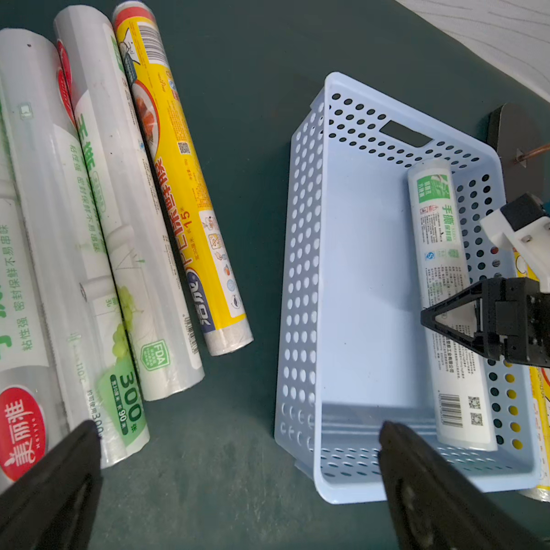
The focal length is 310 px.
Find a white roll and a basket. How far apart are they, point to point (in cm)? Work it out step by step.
White roll: at (82, 312), depth ≈ 20.6 cm
Basket: at (354, 363), depth ≈ 33.2 cm
Offset in the image plane ≈ 23.7 cm
Depth offset = 33.2 - 20.6 = 12.6 cm
Distance = √(offset in the image plane² + depth offset²) = √(23.7² + 12.6²) = 26.8 cm
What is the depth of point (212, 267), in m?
0.255
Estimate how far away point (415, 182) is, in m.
0.391
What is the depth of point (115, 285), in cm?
23.7
